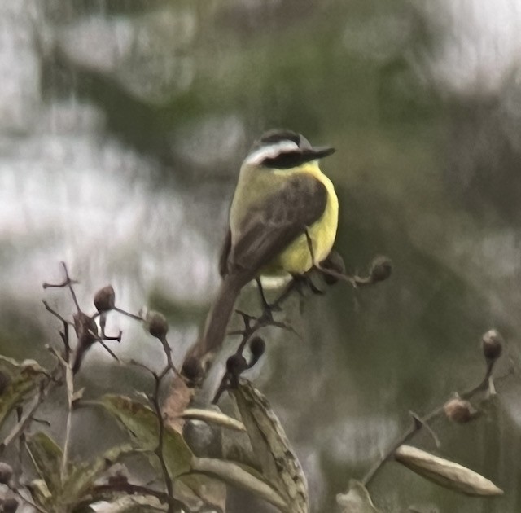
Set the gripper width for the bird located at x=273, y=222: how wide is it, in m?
0.070 metres
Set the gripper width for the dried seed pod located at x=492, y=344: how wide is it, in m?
0.013 metres
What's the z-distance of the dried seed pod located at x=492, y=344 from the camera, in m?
0.687 metres
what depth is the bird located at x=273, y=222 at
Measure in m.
0.722 metres
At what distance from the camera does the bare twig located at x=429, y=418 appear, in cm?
71.6 centimetres
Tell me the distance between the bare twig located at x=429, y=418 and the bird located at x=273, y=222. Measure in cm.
15.7 centimetres
